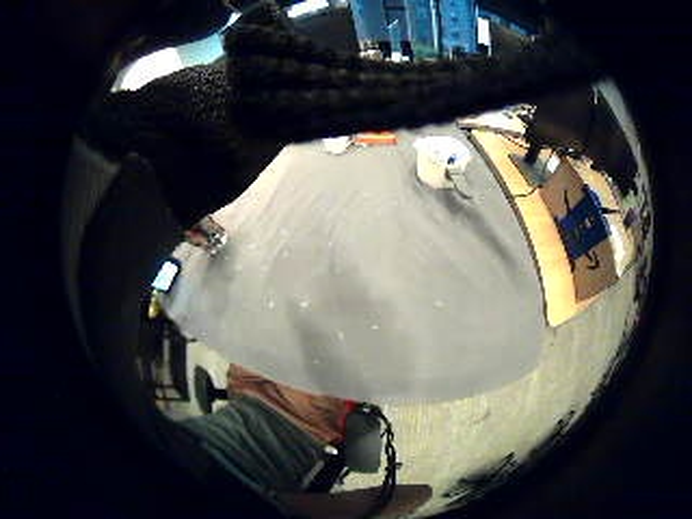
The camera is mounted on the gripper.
The spot at (392, 297) closer than 20 inches to the lens?
Yep
The spot at (236, 357) closer than 20 inches to the lens?
Yep
The spot at (236, 267) closer than 7.8 inches to the lens?
Nope
The spot at (264, 267) closer than 30 inches to the lens?
Yep
The spot at (424, 262) closer than 7 inches to the lens?
Nope
The spot at (223, 273) closer than 29 inches to the lens?
Yep
Tell me how far into the scene the spot at (260, 370) sits, measured from the camera.
8.3 inches
